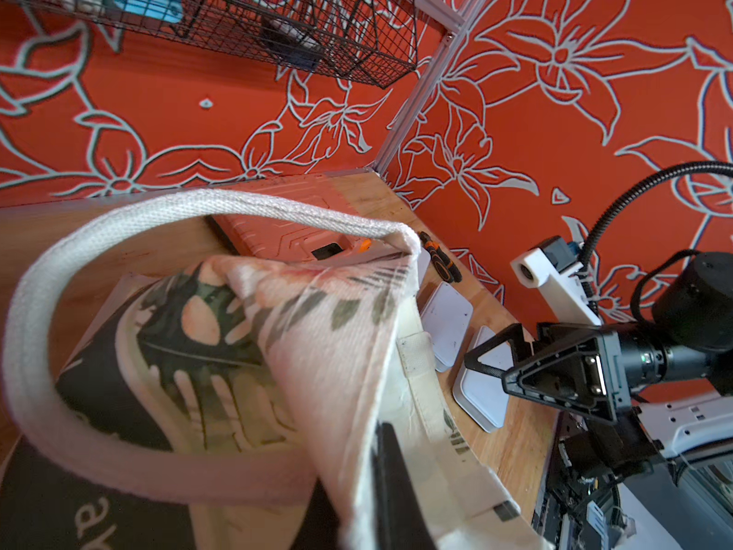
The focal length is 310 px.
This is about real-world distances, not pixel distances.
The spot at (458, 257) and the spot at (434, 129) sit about 0.350 m from each other.
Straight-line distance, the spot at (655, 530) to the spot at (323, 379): 0.819 m.
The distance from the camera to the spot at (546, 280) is 0.319 m.
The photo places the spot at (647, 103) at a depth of 0.603 m.
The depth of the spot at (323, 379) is 0.086 m.
